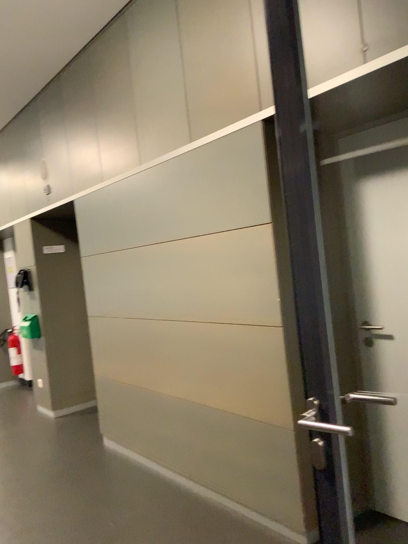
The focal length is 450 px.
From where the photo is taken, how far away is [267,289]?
2.21 metres

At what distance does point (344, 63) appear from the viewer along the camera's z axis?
1.78 meters

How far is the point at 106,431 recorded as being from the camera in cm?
369

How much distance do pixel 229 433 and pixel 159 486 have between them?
79cm

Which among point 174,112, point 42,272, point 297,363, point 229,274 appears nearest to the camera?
point 297,363

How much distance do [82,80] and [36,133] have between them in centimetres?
106

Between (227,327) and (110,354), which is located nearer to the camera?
(227,327)

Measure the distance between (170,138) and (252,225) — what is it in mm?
841

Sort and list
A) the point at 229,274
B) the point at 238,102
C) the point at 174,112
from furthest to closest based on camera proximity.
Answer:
the point at 174,112
the point at 229,274
the point at 238,102

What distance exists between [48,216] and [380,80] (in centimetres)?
375

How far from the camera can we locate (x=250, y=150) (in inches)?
86.4

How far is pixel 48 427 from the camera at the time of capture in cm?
434

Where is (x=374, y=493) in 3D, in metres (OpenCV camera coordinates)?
(0.90, 1.19, 2.42)

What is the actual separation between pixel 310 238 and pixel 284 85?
1.21 ft

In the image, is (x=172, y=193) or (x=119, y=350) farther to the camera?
(x=119, y=350)

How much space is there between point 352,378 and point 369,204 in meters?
0.87

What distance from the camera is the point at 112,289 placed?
339 cm

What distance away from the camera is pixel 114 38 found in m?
3.06

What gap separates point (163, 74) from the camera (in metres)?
2.66

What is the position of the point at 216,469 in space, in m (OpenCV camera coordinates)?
(0.07, 1.16, 2.64)

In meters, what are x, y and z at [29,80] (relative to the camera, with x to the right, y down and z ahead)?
(-1.48, -1.61, 3.84)

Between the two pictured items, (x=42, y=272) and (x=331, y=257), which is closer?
(x=331, y=257)

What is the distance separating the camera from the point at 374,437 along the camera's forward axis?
93.3 inches
